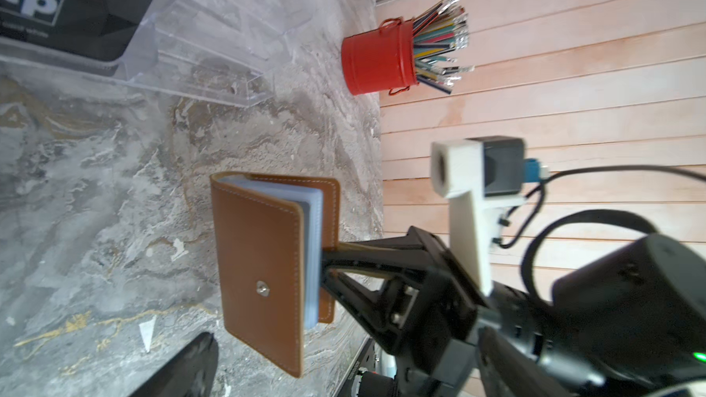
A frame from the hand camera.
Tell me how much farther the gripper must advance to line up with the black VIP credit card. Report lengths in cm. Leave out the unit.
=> 7.0
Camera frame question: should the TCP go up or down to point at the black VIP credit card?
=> up
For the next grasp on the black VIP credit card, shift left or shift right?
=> left
